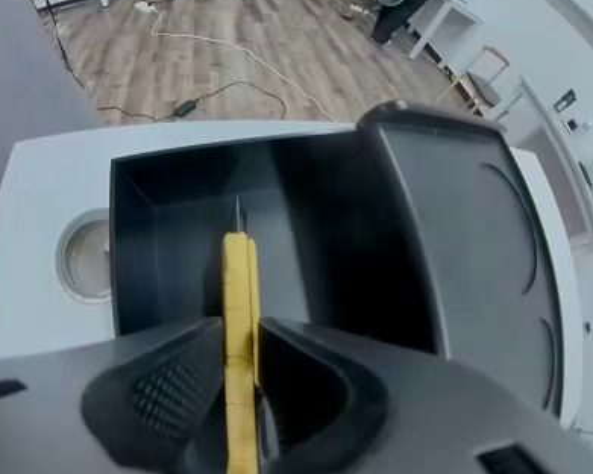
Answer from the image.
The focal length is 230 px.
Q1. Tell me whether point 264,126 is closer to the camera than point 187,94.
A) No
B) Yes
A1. B

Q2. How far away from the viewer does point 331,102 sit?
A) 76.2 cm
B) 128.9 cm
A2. B

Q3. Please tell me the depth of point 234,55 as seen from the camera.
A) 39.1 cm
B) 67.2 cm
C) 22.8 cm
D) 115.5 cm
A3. D

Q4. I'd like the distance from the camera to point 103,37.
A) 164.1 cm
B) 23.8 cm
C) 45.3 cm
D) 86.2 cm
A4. D

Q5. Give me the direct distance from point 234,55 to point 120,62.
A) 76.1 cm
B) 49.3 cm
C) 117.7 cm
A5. A

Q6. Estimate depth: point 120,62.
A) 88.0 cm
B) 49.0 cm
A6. A

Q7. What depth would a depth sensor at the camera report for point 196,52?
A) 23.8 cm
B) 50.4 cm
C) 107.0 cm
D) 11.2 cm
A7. C

